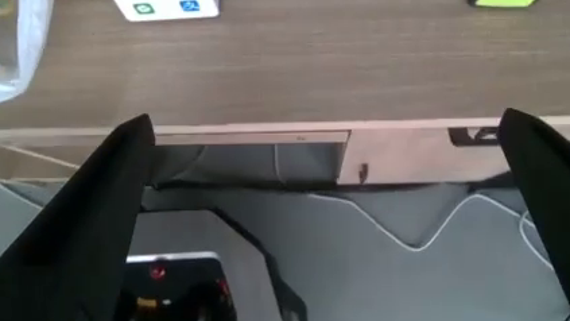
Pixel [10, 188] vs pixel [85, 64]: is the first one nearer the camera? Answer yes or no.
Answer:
no
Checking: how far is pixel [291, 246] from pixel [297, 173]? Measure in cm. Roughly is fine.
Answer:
19cm
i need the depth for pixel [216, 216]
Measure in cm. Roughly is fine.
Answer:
102cm
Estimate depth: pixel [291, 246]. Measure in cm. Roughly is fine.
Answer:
113cm
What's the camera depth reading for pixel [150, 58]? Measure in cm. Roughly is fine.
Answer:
44cm
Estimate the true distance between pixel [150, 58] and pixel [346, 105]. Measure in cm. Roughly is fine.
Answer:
20cm
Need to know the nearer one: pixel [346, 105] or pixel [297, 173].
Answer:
pixel [346, 105]
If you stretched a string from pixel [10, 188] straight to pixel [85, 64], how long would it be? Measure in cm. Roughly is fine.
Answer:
93cm
